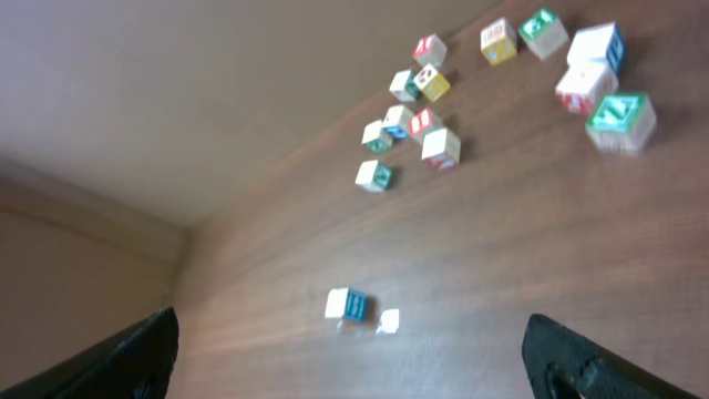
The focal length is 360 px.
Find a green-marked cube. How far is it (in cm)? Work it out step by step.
Pixel: (622, 122)
Edge pixels: (621, 93), (621, 152)
Size in the image = 152 − 93 = 59 px
Physical size ≈ 4.5 cm
Distance = focal length × physical size ÷ size in the image = 360 × 4.5 ÷ 59 = 27.5 cm
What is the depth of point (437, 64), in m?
0.503
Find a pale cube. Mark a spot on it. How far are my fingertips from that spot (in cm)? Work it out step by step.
Where the fingertips would meet: at (350, 330), depth ≈ 9.5 cm
Pale cube: at (441, 143), depth ≈ 39.0 cm
Forward = object depth − fingertip depth = 39.0 − 9.5 = 29.5 cm
Right of the fingertips ≈ 9.8 cm
Down from the fingertips ≈ -9.4 cm
Distance = √(forward² + right² + down²) = √(29.5² + 9.8² + (-9.4)²) = 32.5 cm
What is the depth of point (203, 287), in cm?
79.5
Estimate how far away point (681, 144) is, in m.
0.251
